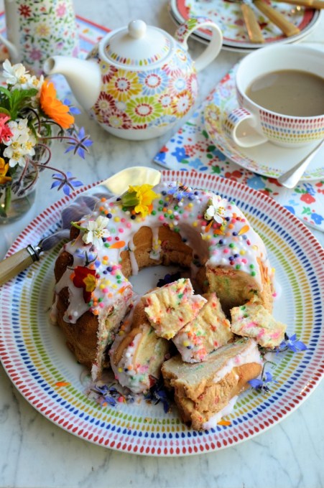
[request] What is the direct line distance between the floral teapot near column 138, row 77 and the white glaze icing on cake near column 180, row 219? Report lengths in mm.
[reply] About 212 mm apart.
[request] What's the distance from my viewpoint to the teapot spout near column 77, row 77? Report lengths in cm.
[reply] Roughly 104.1 cm from the viewpoint.
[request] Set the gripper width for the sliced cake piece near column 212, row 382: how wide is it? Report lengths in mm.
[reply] Around 99 mm across.
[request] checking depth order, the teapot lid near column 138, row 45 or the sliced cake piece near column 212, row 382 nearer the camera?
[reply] Closer: the sliced cake piece
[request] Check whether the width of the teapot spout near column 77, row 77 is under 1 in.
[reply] No.
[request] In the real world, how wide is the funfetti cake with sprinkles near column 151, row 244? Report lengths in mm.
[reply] 221 mm, roughly.
